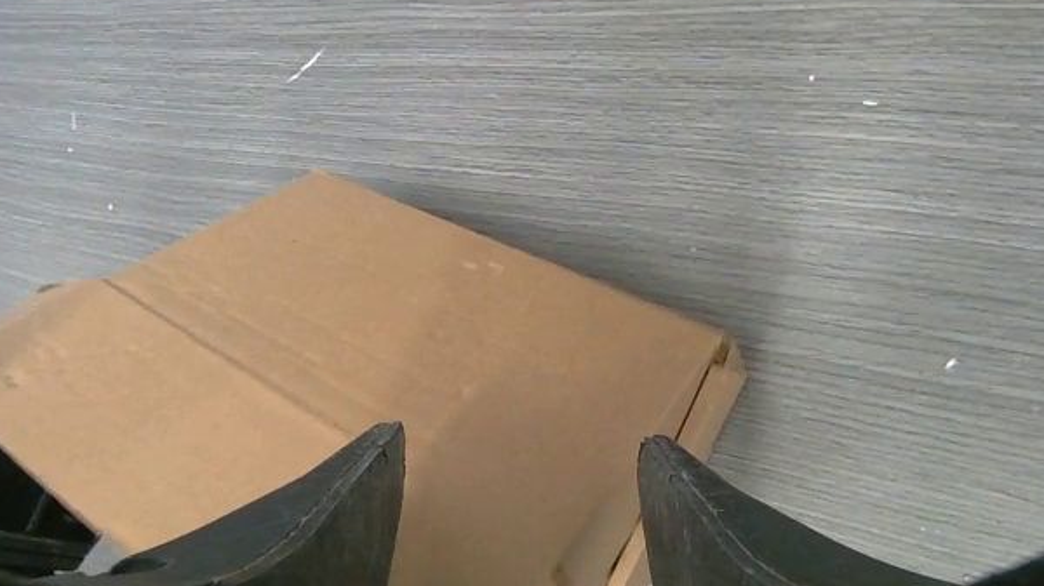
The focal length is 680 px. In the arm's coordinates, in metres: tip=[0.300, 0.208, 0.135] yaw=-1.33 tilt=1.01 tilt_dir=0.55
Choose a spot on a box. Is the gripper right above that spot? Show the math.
Box: at (164, 390)
Spot straight below the gripper: (556, 440)
Gap right in the picture ≈ -0.099 m
Gap up in the picture ≈ 0.012 m
Picture right, in the arm's axes = (cos(yaw), sin(yaw)) = (cos(-1.33), sin(-1.33)) = (0.238, -0.971)
Picture up, in the arm's axes = (-sin(yaw), cos(yaw)) = (0.971, 0.238)
Move = gap right × picture right + gap up × picture up = -0.099 × (0.238, -0.971) + 0.012 × (0.971, 0.238) = (-0.012, 0.099) m
Goal = tip + move = (0.300, 0.208) + (-0.012, 0.099) = (0.288, 0.307) m
Distance to move = √((-0.012)² + 0.099²) = 0.100 m
Lined up (within 0.02 m)? 0.100 ≥ 0.02, so no
